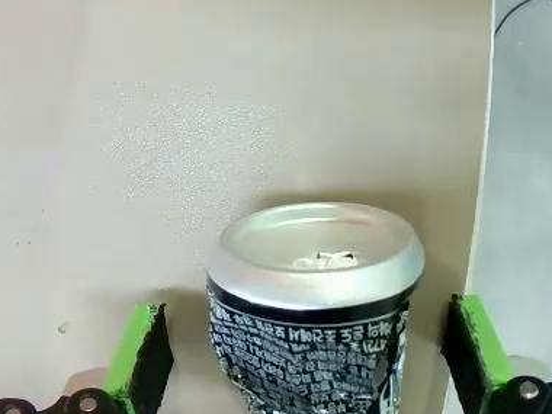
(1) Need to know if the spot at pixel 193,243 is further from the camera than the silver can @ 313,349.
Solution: Yes.
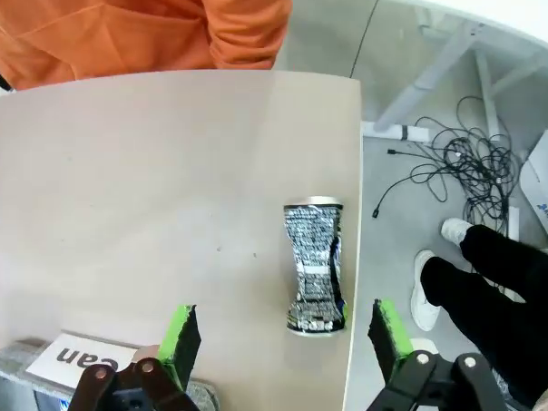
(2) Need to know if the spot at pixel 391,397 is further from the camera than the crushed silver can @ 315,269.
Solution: No.
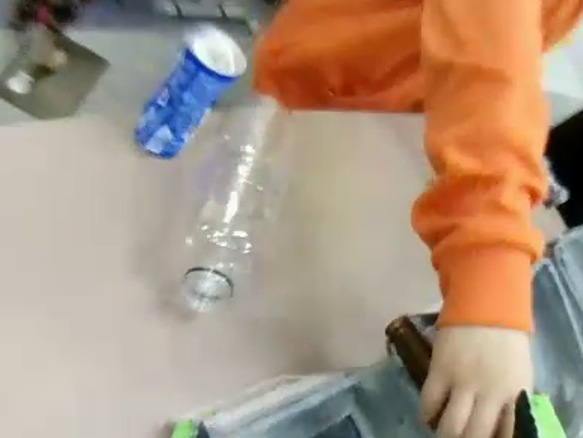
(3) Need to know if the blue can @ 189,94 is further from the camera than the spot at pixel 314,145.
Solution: No.
